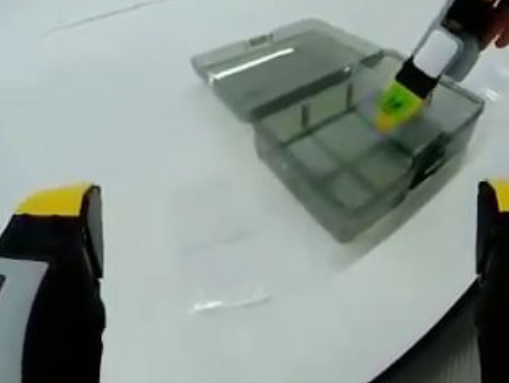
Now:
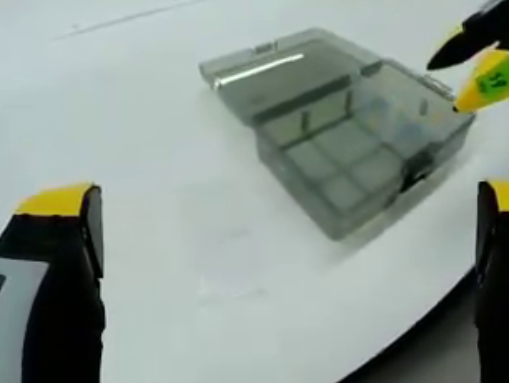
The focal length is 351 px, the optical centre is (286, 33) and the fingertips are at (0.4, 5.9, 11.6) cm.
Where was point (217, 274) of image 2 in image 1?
[216, 281]
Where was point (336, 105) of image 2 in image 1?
[337, 98]
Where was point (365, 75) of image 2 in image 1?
[366, 66]
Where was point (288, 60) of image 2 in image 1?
[284, 53]
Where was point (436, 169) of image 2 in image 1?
[445, 164]
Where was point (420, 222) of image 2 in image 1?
[429, 221]
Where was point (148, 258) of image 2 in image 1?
[144, 265]
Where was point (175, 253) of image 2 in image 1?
[171, 259]
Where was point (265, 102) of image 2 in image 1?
[262, 96]
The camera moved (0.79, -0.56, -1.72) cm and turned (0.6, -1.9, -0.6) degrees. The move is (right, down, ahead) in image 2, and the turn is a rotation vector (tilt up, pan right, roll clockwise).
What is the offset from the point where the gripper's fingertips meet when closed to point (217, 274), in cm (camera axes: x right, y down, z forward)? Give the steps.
Match in image 1: (216, 281)
Lens distortion: too large to triangulate
Estimated depth: about 19.2 cm
Right of the camera: about -4.7 cm
Down from the camera: about 16.1 cm
Offset = (right, down, depth) - fingertips = (-4.7, 16.1, 19.2) - (0.4, 5.9, 11.6) = (-5.1, 10.2, 7.6) cm
Would closing now pinch that exact spot? no
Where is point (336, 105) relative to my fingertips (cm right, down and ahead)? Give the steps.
Match in image 1: (337, 98)
Lens distortion: small
Without the rotation = (337, 98) rotated by (-0.6, 1.9, 0.6) degrees = (348, 103)
Disparity in x = 348 - 336 = 12 px
Pixels from centre = 348 - 286 = 62 px
Depth = (focal length * move right - pixels from centre * move ahead) / disparity = (351 * 0.79 - 62 * (-1.72)) / 12 = (277.29 - (-106.64)) / 12 = 383.93 / 12 = 32.0 cm
Right of the camera: about 4.7 cm
Down from the camera: about 6.7 cm
Offset = (right, down, depth) - fingertips = (4.7, 6.7, 32.0) - (0.4, 5.9, 11.6) = (4.3, 0.8, 20.4) cm
Would closing now pinch that exact spot? no
